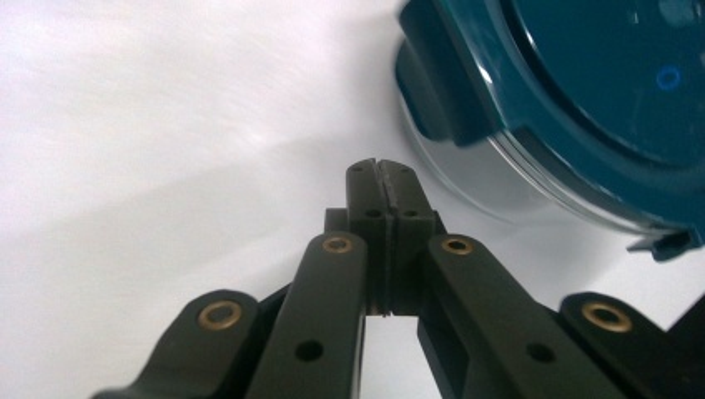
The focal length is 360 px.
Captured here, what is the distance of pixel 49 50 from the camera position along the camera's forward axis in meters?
0.125

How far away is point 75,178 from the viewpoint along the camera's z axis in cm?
11.7

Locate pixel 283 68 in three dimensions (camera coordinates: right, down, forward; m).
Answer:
(-0.030, -0.056, 0.154)

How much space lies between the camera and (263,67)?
151 millimetres

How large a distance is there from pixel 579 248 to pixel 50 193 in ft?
0.735

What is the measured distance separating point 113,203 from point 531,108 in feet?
0.434

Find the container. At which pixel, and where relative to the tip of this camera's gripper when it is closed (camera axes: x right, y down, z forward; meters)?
(582,107), offset (0.062, -0.022, -0.003)

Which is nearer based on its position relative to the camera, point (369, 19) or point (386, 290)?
point (386, 290)

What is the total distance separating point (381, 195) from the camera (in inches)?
3.71

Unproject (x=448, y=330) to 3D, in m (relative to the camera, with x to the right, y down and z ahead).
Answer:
(0.018, 0.025, 0.069)

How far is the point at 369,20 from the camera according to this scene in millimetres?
177

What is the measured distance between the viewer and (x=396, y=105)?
0.555ft

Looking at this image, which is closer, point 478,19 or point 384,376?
point 478,19

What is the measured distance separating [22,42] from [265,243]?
107 millimetres

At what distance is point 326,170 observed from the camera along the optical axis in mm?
148

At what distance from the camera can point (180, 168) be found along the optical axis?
0.422ft

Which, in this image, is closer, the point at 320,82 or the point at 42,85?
the point at 42,85

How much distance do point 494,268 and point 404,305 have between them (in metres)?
0.027
